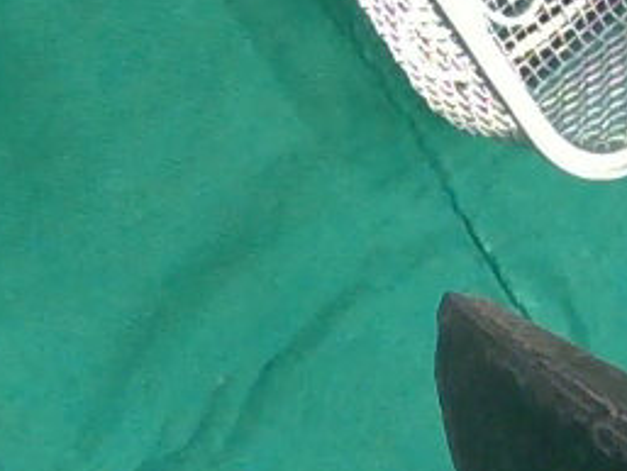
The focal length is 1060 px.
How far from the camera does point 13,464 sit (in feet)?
1.026

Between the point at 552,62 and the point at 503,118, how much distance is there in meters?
0.072

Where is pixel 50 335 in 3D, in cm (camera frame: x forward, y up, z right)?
(31.1, -3.0, -7.9)

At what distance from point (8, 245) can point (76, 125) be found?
4.1 cm

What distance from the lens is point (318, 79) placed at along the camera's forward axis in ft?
1.084

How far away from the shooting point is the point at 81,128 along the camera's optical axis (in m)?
0.304

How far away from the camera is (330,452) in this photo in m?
0.354

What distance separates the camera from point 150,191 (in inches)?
12.42

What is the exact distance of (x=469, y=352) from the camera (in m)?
0.139

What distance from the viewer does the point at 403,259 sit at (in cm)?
35.2

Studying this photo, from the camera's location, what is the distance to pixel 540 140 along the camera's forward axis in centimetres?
28.3

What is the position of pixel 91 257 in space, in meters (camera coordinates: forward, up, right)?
(0.312, -0.007, -0.067)

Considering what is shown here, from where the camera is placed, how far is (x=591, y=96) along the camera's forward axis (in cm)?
33.5

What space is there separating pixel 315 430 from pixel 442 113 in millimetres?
110

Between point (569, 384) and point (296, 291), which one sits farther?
point (296, 291)

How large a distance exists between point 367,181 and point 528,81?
62 mm

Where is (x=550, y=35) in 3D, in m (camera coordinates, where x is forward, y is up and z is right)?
(0.355, 0.065, 0.075)

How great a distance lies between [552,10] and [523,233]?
0.241ft

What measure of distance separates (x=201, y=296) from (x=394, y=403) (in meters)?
0.078
